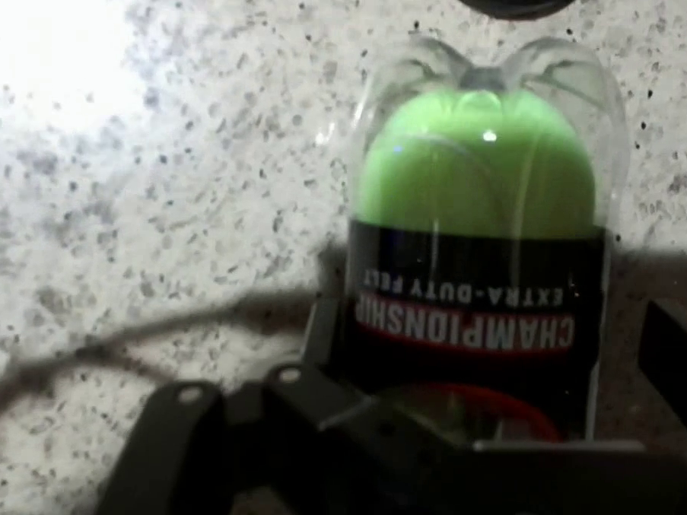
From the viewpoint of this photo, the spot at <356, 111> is 187 millimeters away.
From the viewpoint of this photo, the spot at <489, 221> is 132 millimeters away.
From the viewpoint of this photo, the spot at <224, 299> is 190 millimeters away.
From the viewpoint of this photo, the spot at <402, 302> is 139 millimeters away.
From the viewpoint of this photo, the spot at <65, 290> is 181 millimeters away.
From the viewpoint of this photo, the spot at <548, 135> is 133 millimeters away.
